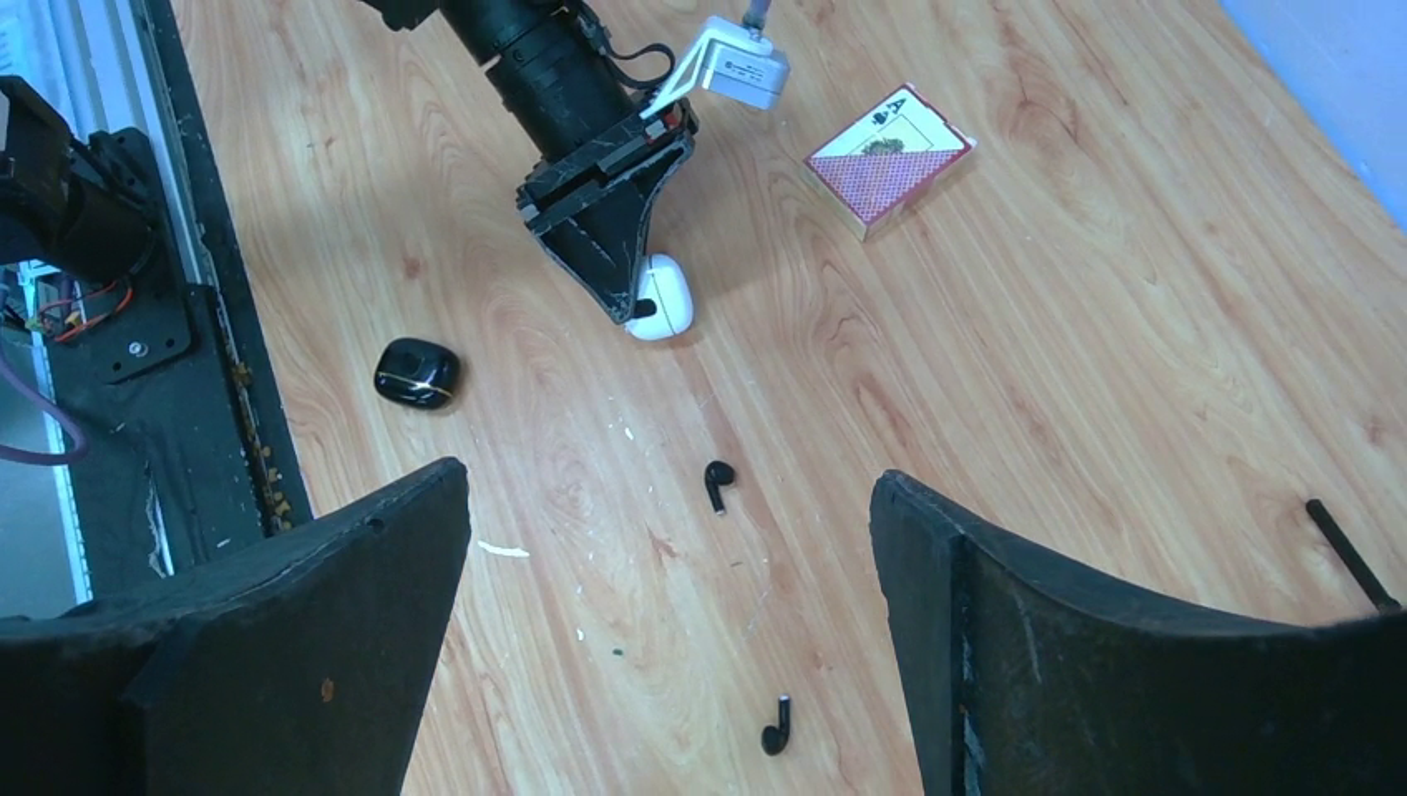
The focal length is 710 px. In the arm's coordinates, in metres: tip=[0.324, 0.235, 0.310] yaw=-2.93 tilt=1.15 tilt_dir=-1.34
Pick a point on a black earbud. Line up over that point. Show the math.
Black earbud: at (720, 473)
Going straight down, the gripper lands at: (716, 555)
Offset right in the picture ≈ 0.003 m
Offset up in the picture ≈ 0.049 m
Picture right, in the arm's axes = (cos(yaw), sin(yaw)) = (cos(-2.93), sin(-2.93)) = (-0.978, -0.210)
Picture up, in the arm's axes = (-sin(yaw), cos(yaw)) = (0.210, -0.978)
Move = offset right × picture right + offset up × picture up = 0.003 × (-0.978, -0.210) + 0.049 × (0.210, -0.978) = (0.007, -0.049) m
Goal = tip + move = (0.324, 0.235) + (0.007, -0.049) = (0.331, 0.186) m
Length of the move = √(0.007² + (-0.049)²) = 0.049 m
Lined up before the move (within 0.02 m)? 0.049 ≥ 0.02, so no
